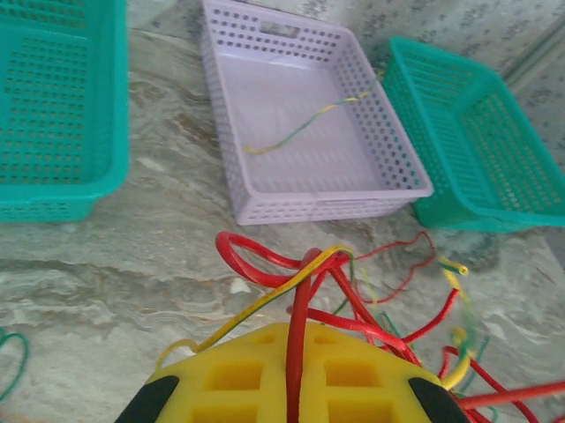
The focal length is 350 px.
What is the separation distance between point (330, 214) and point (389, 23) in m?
0.38

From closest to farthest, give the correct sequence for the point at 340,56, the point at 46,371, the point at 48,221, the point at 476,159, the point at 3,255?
the point at 46,371, the point at 3,255, the point at 48,221, the point at 340,56, the point at 476,159

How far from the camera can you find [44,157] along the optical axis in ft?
1.19

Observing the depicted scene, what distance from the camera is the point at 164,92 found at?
18.64 inches

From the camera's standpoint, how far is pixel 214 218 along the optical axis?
1.327 feet

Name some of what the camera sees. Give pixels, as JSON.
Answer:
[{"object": "thick red cable", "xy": [300, 300]}]

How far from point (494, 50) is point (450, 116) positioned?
0.510ft

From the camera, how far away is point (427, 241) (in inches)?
20.18

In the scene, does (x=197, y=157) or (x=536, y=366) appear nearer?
(x=197, y=157)

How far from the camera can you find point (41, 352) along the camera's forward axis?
0.28m

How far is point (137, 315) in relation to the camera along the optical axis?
0.32 m

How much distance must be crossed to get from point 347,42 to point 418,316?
0.45 meters

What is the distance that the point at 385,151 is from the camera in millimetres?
516

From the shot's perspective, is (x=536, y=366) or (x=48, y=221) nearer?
(x=48, y=221)

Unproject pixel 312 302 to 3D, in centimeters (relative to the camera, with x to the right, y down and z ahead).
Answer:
(2.9, 10.4, 39.5)

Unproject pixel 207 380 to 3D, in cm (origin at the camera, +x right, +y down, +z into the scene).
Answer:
(-1.5, 3.2, 6.4)

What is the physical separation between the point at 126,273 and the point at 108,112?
15.6 cm

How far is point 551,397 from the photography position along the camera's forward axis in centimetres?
44.9
